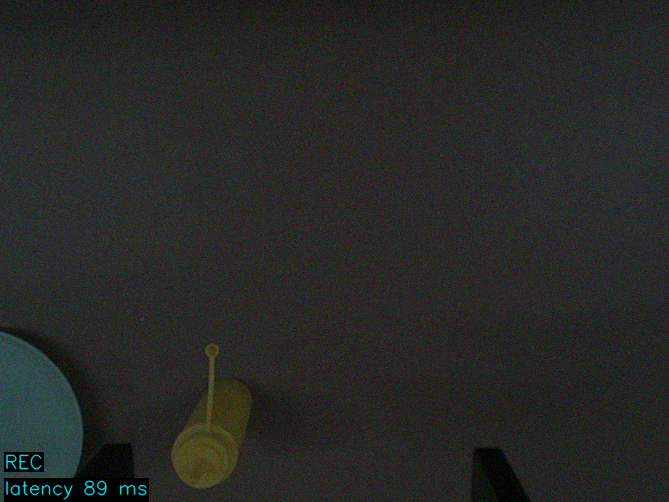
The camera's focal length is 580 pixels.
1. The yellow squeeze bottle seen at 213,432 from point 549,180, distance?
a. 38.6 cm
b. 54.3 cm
a
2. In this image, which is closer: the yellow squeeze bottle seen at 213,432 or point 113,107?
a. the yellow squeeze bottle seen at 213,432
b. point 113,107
a
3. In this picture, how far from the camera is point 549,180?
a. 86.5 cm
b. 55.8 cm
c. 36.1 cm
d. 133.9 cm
b
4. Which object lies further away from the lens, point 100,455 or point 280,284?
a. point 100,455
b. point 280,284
b
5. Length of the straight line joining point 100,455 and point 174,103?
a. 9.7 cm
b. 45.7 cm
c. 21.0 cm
b
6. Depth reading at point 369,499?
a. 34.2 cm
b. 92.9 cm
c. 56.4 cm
c
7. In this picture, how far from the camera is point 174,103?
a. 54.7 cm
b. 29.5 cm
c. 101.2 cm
a
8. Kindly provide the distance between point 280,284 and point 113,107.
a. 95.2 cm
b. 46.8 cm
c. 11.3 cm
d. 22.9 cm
d
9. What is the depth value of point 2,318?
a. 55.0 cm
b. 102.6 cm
a
